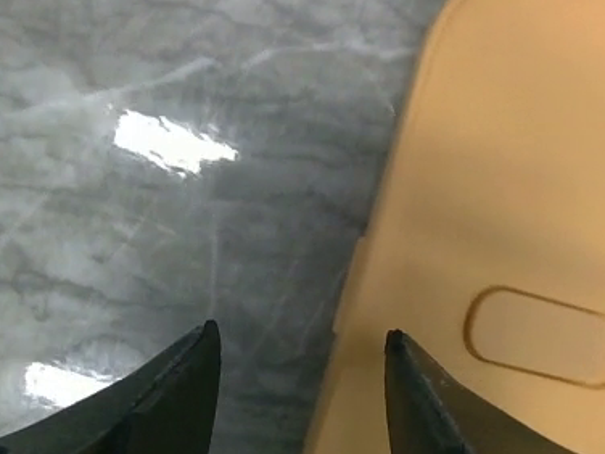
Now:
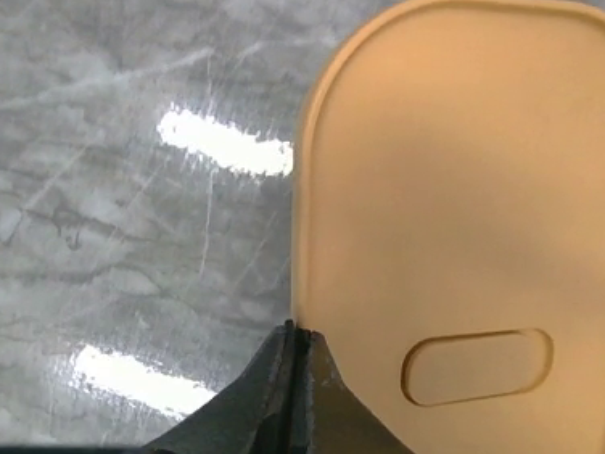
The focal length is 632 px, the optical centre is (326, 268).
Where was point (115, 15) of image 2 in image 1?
[80, 18]
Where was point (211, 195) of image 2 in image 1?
[216, 243]
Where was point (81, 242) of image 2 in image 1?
[50, 311]
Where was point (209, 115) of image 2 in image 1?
[209, 142]
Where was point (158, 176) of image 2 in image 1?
[147, 222]
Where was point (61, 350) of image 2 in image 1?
hidden
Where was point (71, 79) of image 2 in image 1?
[27, 103]
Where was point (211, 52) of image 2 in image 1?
[208, 63]
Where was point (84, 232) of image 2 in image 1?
[54, 298]
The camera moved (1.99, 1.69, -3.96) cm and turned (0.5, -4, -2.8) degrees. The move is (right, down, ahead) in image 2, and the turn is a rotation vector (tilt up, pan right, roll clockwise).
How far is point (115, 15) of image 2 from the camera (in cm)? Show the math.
Match in image 1: (80, 18)
Lens distortion: small
Without the rotation = (80, 18) rotated by (-0.5, 4, 2.8) degrees = (142, 20)
Parallax in x = 142 - 115 = 27 px
Pixels from centre = 142 - 326 = -184 px
Depth = (focal length × move right - pixels from centre × move ahead) / parallax = (632 × 1.99 - (-184) × (-3.96)) / 27 = (1257.68 - 728.64) / 27 = 529.04 / 27 = 19.6 cm
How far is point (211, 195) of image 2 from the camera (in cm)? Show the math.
Match in image 1: (216, 243)
Lens distortion: small
Without the rotation = (216, 243) rotated by (-0.5, 4, 2.8) degrees = (262, 245)
Parallax in x = 262 - 211 = 51 px
Pixels from centre = 262 - 326 = -64 px
Depth = (focal length × move right - pixels from centre × move ahead) / parallax = (632 × 1.99 - (-64) × (-3.96)) / 51 = (1257.68 - 253.44) / 51 = 1004.24 / 51 = 19.7 cm
